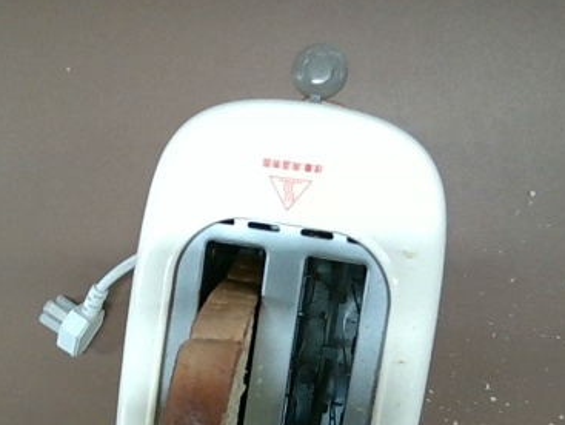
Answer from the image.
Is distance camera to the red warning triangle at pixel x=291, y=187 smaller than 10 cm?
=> no
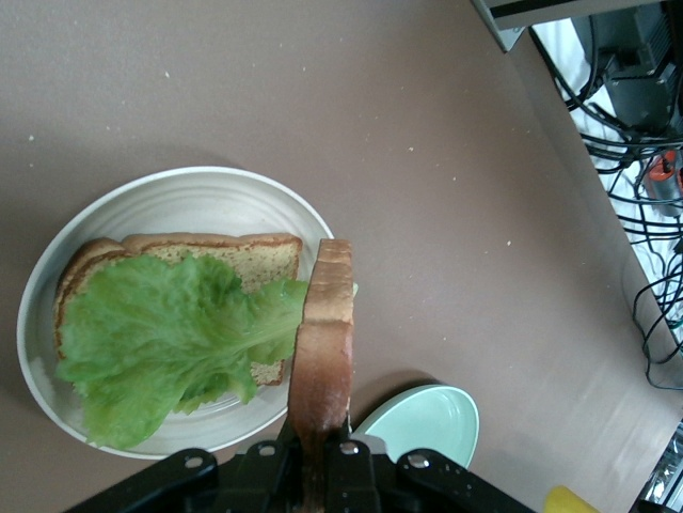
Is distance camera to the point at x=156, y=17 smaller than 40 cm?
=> yes
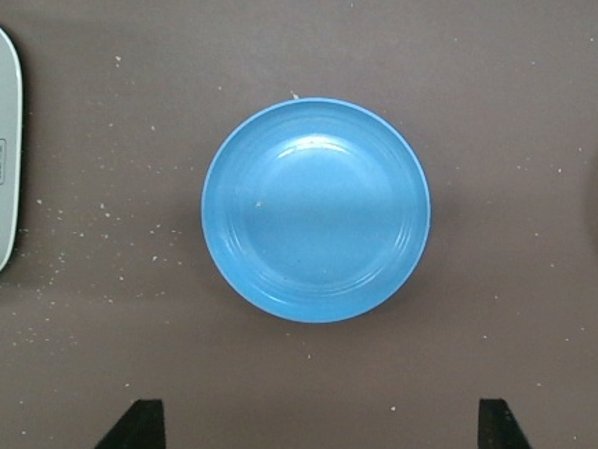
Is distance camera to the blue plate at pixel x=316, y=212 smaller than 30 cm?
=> no
